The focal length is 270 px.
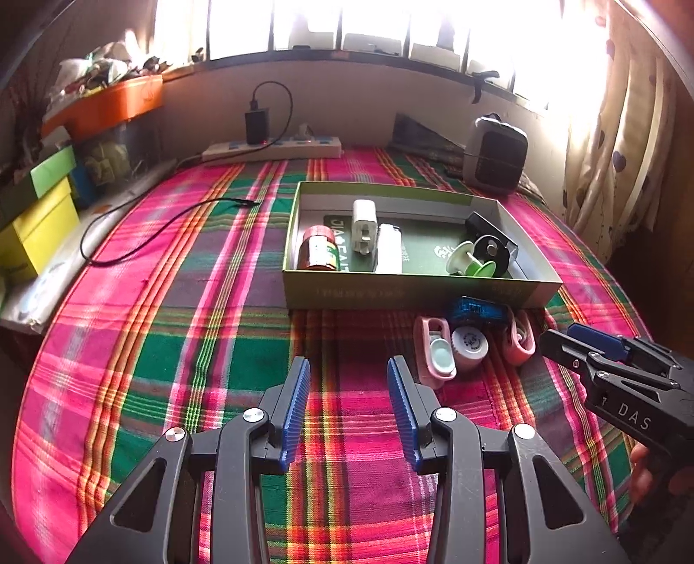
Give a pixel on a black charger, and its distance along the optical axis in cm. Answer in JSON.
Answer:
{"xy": [256, 126], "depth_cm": 38.6}

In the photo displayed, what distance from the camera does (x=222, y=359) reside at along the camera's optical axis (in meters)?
0.153

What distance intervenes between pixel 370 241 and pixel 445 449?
18.3cm

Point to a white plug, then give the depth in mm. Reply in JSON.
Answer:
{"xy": [363, 226], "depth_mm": 215}

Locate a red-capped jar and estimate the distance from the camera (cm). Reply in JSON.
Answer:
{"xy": [318, 253], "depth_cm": 17.8}

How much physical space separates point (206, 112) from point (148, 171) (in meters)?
0.173

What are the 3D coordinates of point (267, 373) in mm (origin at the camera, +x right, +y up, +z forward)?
(-47, -47, 151)

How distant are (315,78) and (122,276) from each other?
0.489 meters

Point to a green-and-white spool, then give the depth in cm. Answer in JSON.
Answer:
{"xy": [470, 263], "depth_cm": 20.0}

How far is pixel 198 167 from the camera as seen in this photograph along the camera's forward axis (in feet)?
1.299

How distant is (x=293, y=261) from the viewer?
0.206 metres

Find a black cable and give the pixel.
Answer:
(165, 228)

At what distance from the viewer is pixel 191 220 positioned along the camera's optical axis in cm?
26.2

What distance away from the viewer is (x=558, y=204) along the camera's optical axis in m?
0.489

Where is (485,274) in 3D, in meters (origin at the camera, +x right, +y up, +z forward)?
(0.110, 0.016, 0.191)

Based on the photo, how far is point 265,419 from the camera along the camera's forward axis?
73 millimetres

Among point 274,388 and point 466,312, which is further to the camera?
point 466,312

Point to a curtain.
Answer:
(624, 109)

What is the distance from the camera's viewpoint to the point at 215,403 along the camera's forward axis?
0.133m

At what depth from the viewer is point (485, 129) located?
0.329 metres

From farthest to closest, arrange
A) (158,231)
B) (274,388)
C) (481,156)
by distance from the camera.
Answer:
(481,156)
(158,231)
(274,388)

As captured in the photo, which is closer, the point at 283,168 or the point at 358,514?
the point at 358,514

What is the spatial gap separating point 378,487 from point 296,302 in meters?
0.126
